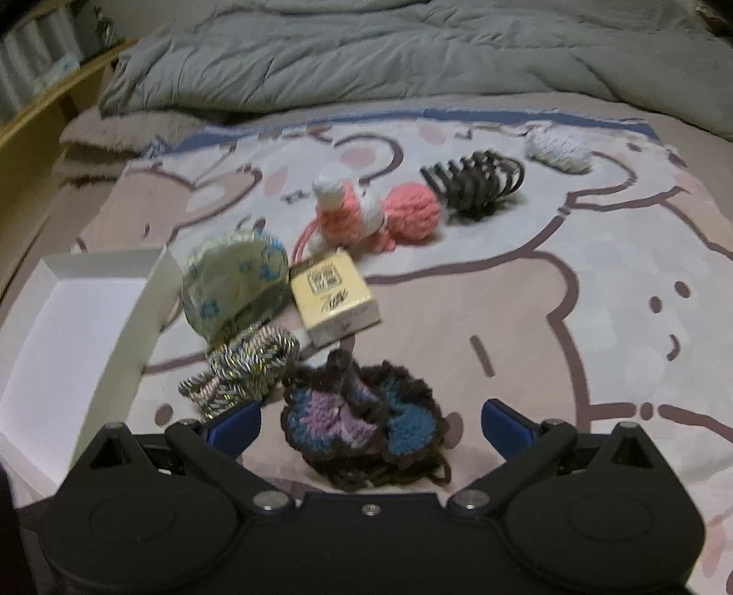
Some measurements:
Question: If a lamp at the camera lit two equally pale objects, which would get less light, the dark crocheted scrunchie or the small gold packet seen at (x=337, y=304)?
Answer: the small gold packet

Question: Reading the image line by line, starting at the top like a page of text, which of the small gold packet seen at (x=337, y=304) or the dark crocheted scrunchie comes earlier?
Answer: the small gold packet

